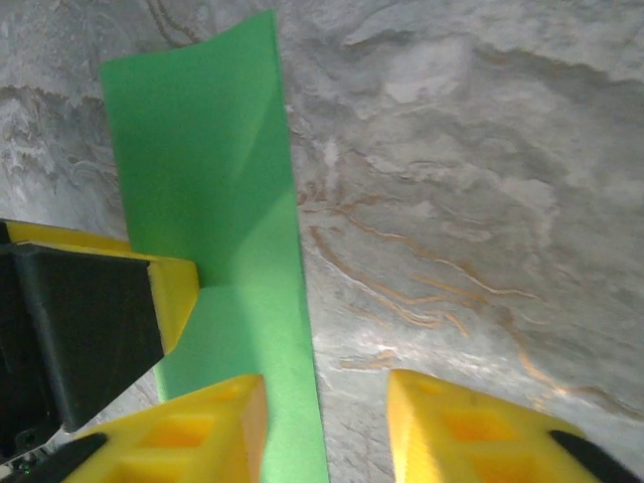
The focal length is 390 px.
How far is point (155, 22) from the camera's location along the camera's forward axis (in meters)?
0.170

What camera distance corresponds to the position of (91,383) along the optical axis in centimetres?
12.4

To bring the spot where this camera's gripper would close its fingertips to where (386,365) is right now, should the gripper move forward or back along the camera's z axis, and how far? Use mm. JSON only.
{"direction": "forward", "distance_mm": 38}

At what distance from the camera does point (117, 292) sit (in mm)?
129

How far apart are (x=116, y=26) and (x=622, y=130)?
0.211 metres

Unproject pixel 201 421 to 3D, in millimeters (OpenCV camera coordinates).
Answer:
(-22, 32, 70)

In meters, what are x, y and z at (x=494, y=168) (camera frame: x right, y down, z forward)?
(0.044, -0.019, 0.100)

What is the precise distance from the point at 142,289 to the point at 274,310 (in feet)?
0.164

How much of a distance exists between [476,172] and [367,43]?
4.9 centimetres

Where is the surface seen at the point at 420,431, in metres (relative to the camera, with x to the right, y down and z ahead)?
(0.017, 0.033, 0.068)

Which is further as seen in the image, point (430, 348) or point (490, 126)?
point (430, 348)

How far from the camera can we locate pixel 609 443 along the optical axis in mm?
96

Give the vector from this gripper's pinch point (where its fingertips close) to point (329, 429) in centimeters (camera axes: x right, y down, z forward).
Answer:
(0.1, 3.8, 5.9)

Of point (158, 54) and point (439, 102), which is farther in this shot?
point (158, 54)

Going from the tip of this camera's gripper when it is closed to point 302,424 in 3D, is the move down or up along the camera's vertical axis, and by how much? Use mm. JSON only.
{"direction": "down", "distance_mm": 40}

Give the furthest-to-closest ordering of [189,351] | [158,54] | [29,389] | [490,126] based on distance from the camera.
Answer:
[189,351] → [158,54] → [29,389] → [490,126]

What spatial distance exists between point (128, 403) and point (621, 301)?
27.7 cm

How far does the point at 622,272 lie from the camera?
0.088 m

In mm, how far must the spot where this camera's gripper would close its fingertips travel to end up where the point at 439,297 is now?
44

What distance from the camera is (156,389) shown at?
0.761 feet

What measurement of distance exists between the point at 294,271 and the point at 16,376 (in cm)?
9.2

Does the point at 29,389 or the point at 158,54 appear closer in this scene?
the point at 29,389

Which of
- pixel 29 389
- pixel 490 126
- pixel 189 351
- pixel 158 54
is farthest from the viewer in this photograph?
pixel 189 351

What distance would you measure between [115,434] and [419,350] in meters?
0.087

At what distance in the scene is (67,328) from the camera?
0.118m

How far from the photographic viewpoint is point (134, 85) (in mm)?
188

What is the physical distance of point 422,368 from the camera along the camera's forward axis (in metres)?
0.123
